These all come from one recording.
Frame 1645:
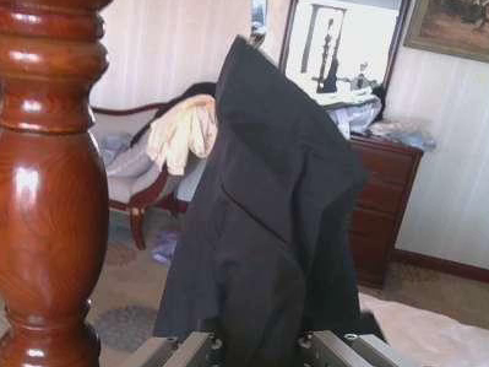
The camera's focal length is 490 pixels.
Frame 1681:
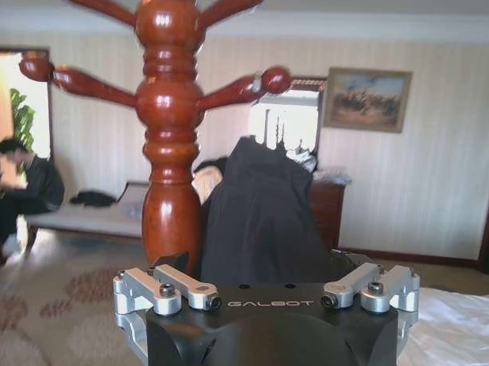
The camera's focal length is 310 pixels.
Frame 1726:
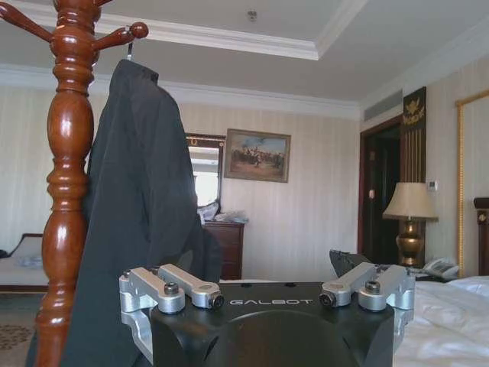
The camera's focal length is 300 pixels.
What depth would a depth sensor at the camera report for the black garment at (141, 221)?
0.45 m.
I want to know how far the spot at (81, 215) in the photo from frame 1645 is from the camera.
0.30 m.
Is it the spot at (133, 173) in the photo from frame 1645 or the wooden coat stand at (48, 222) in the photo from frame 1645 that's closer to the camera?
The wooden coat stand at (48, 222) in the photo from frame 1645.
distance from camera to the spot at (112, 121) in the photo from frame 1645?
3.46 m.
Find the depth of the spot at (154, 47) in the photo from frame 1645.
3.38 m.
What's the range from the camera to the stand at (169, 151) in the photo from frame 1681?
0.38 m.
